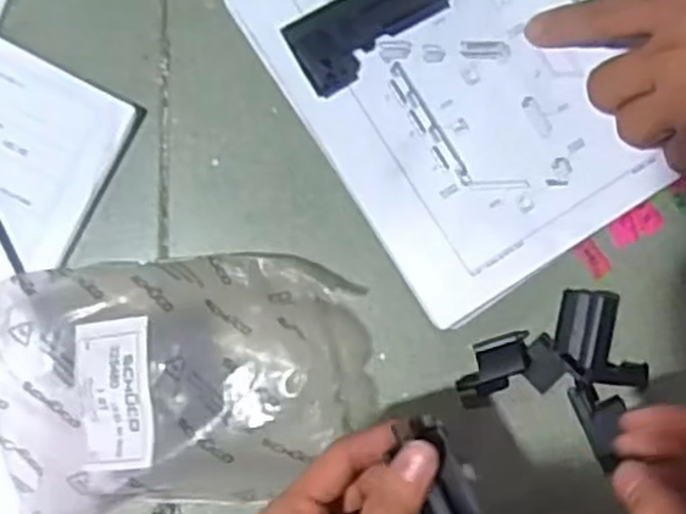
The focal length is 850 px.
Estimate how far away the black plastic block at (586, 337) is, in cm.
46.9
